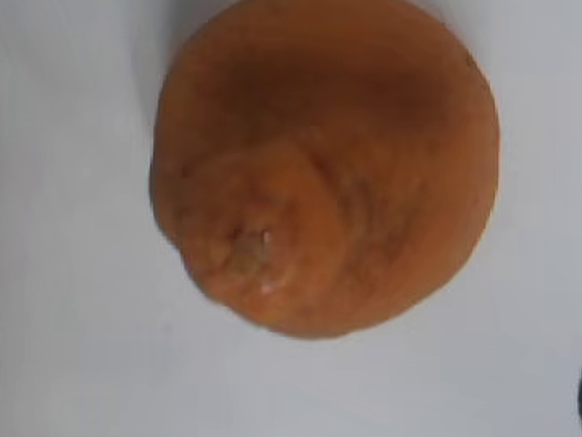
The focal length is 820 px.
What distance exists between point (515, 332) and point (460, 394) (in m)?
0.03

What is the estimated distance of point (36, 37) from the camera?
24.2cm

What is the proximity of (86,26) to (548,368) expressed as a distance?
16.4 centimetres

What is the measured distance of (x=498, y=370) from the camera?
24.1cm

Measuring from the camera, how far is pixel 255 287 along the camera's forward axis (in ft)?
0.51

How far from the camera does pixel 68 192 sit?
0.832ft

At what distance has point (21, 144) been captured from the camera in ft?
0.83

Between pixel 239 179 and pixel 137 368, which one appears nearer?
pixel 239 179

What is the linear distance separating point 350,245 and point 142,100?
104mm

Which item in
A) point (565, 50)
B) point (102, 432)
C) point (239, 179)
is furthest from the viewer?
point (102, 432)

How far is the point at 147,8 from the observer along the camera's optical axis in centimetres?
23.3

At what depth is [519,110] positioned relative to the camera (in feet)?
0.72

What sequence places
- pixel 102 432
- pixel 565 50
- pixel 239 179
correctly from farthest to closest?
1. pixel 102 432
2. pixel 565 50
3. pixel 239 179

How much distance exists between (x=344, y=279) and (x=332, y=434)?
0.11m

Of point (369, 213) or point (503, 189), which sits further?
point (503, 189)

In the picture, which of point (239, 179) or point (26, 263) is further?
point (26, 263)

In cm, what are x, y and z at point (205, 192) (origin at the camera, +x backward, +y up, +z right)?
(-15.8, 0.5, -1.6)

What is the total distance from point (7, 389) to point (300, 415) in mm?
97

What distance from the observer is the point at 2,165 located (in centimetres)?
25.6

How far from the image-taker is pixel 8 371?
276 millimetres

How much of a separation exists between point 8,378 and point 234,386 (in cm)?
7.6

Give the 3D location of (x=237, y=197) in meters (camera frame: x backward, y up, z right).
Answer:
(-0.155, 0.004, -0.010)

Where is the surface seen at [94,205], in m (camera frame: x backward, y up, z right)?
(-0.253, 0.004, -0.060)
